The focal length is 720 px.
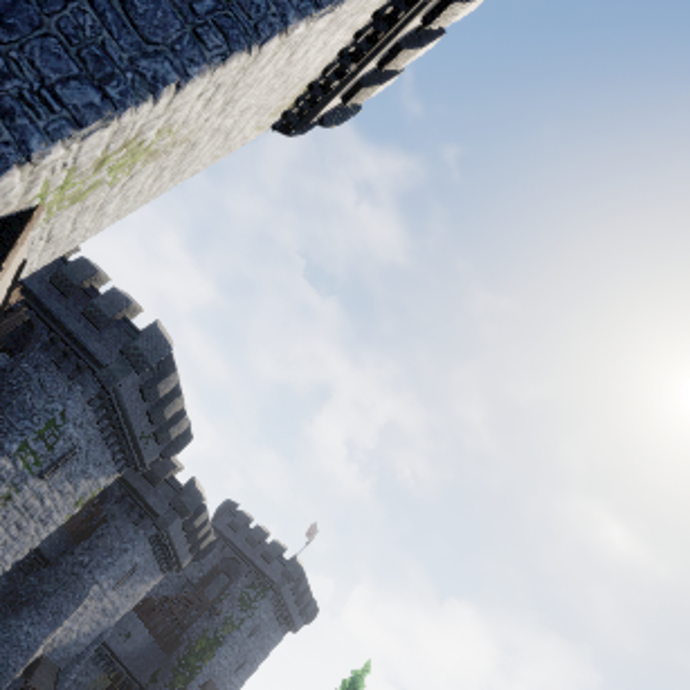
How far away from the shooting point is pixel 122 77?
36.4 ft

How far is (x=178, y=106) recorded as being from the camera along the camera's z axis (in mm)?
12695

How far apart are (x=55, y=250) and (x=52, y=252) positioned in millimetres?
138

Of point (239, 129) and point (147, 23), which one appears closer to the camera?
point (147, 23)

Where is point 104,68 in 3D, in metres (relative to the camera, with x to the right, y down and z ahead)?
(-3.67, -4.33, 10.99)

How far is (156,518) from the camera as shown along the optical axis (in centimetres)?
5178

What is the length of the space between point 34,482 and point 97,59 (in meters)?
29.0

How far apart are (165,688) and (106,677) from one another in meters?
8.17

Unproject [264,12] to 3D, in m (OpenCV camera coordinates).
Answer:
(-1.46, -5.99, 12.21)

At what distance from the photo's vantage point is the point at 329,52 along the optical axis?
54.9ft

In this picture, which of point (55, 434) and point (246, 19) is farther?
point (55, 434)

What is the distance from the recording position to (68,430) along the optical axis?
35466mm

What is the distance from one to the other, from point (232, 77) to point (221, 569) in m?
71.8

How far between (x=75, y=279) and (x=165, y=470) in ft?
66.0

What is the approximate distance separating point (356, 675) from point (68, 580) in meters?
18.7

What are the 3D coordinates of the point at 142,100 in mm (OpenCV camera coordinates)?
(-3178, -3967, 11347)

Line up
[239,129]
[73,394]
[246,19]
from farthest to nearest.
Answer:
[73,394] → [239,129] → [246,19]

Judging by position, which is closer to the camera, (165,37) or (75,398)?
(165,37)

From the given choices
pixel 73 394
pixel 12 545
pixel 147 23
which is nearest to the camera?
pixel 147 23

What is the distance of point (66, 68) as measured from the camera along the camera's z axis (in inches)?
424

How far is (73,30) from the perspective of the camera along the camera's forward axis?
10.8m

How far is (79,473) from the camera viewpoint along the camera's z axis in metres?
39.0

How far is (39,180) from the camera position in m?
11.7
